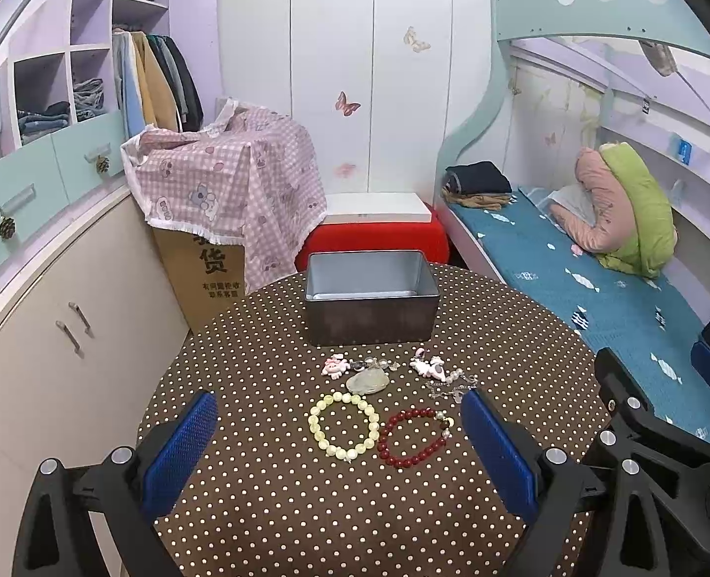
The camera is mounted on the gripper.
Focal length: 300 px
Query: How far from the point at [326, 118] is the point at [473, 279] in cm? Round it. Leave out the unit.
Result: 132
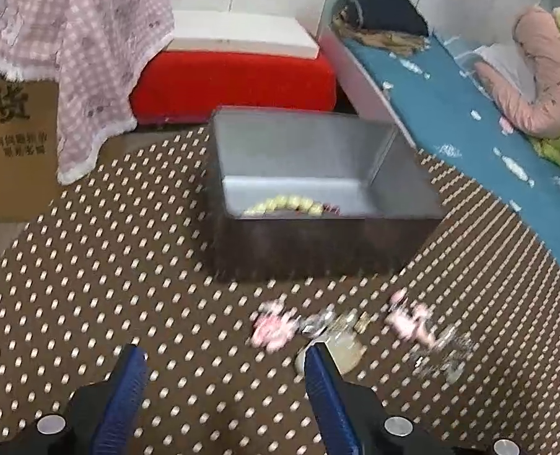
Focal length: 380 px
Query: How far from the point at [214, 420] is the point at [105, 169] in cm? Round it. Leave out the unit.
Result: 21
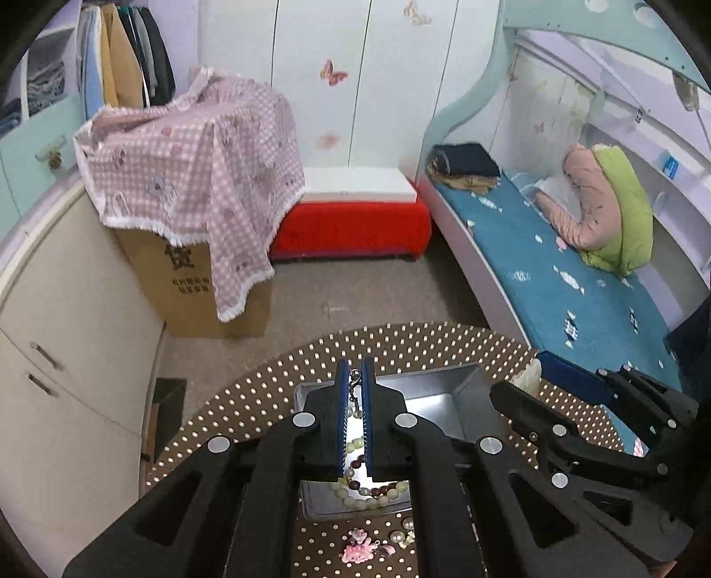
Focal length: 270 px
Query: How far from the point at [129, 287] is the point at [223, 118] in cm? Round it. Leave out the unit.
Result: 65
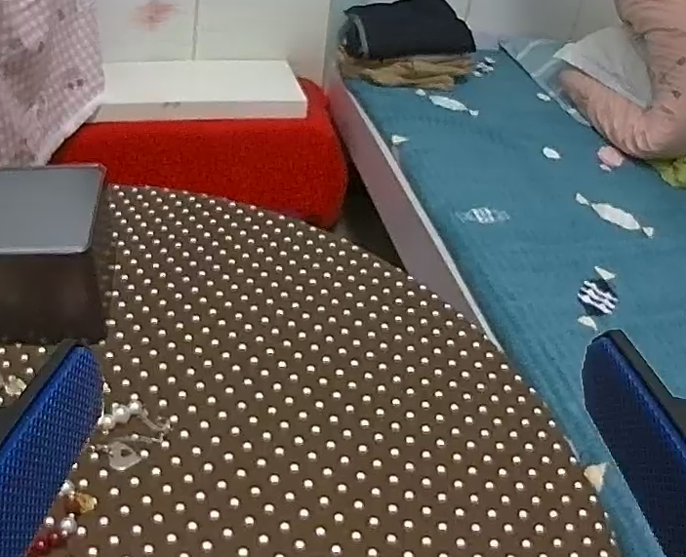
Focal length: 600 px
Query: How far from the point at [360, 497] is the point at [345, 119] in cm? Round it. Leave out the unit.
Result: 135
